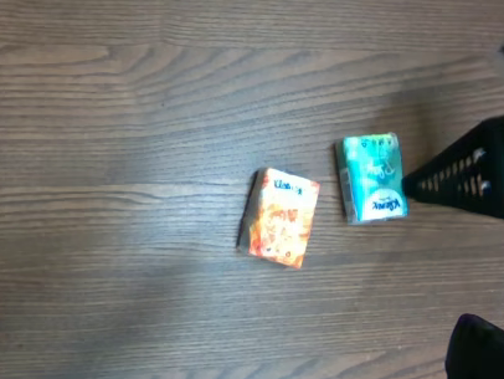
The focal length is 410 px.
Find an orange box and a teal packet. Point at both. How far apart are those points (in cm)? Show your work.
Orange box: at (279, 214), depth ≈ 33.5 cm
Teal packet: at (368, 153), depth ≈ 34.6 cm
Difference across the image ≈ 9.4 cm
Depth difference = 34.6 - 33.5 = 1.1 cm
Straight-line distance = √(difference across the image² + depth difference²) = √(9.4² + 1.1²) = 9.5 cm
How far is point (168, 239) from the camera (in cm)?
34.8
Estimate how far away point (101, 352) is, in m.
0.33
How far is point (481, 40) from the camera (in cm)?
40.8
